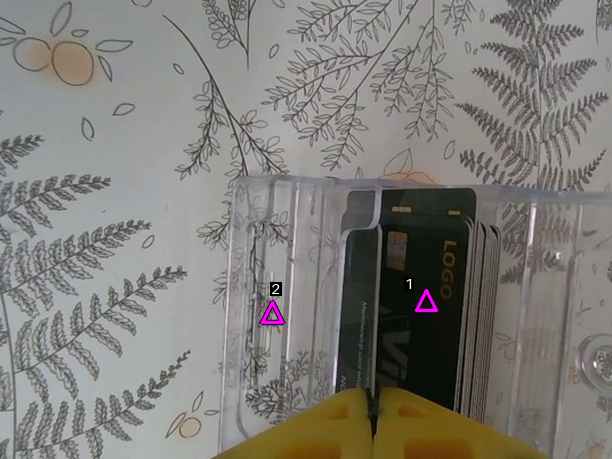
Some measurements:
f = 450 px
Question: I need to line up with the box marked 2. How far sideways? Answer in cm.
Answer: 4 centimetres left.

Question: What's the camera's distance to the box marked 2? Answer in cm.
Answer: Roughly 17 centimetres.

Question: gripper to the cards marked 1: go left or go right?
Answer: Right, I think.

